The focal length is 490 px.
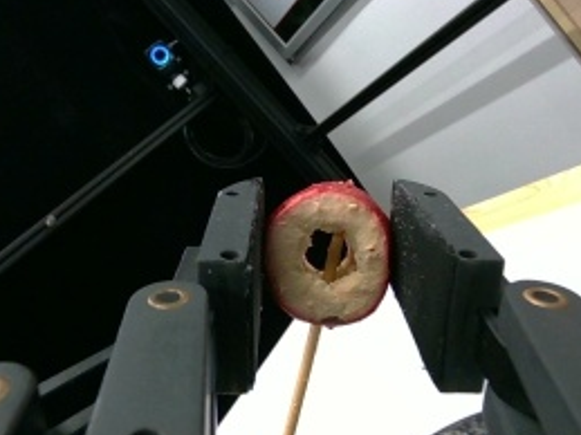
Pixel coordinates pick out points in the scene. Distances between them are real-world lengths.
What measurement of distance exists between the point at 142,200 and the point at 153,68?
441mm

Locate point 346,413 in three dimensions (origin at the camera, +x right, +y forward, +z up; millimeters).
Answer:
(44, 394, -156)

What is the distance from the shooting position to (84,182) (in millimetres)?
1345

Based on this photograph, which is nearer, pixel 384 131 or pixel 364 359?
pixel 364 359

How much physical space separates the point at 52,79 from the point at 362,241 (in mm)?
1473

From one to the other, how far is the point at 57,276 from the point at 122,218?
23.1 centimetres

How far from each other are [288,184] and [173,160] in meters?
0.406

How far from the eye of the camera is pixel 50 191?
129.1 cm

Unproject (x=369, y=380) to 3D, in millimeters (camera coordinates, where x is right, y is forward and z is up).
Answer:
(64, 406, -133)

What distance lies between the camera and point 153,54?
1.545m

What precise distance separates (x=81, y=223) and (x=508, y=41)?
128.2cm

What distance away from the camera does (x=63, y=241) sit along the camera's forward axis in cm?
127.7

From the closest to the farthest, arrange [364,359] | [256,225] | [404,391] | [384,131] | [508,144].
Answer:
[256,225]
[404,391]
[364,359]
[508,144]
[384,131]

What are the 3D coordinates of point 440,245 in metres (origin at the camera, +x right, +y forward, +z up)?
(0.025, 0.080, -0.005)

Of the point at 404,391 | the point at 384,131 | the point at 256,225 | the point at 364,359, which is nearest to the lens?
the point at 256,225

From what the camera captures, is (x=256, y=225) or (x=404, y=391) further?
(x=404, y=391)

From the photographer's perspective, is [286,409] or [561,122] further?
[561,122]

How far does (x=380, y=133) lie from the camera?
177.6 cm

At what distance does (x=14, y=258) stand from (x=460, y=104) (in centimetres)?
134.4

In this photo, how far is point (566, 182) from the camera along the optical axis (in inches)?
17.38

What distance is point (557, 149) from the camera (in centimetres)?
145.4

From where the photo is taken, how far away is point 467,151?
161.7cm

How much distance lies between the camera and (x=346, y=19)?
60.19 inches
